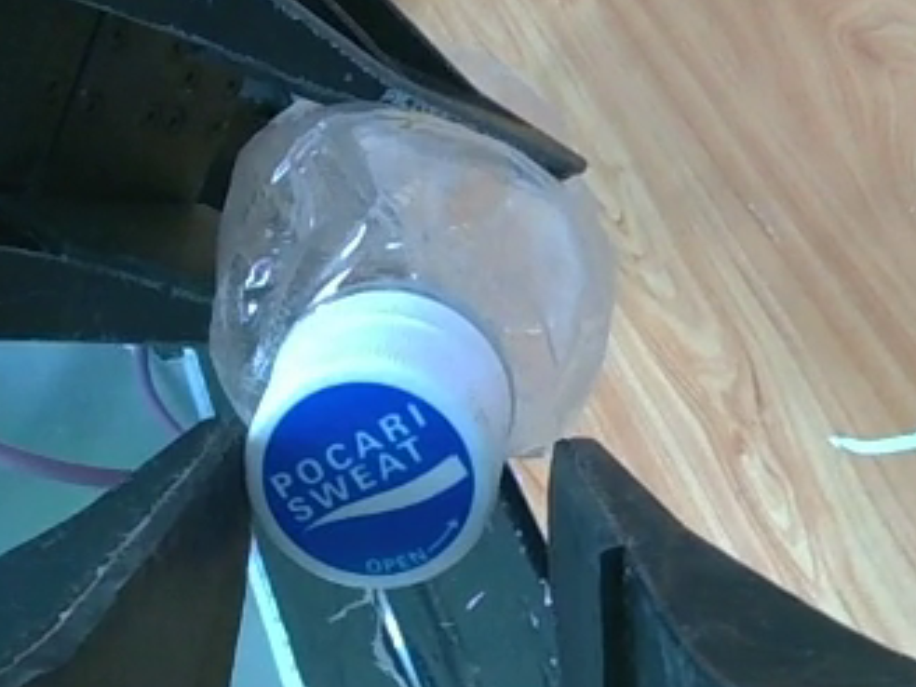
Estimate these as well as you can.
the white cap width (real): 1.1 inches
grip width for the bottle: 2.4 inches
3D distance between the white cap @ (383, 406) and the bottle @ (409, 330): 0.5 inches
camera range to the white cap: 5.3 inches
